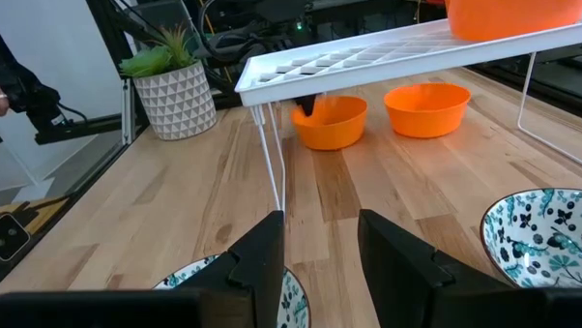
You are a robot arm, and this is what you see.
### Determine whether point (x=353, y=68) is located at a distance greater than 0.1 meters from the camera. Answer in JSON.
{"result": true}

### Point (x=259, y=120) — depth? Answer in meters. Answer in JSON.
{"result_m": 0.277}

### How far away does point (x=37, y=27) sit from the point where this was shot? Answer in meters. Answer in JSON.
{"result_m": 2.388}

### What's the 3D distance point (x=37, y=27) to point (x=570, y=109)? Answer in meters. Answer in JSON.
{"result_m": 3.195}

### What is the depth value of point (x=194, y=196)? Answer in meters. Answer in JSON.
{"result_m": 0.424}

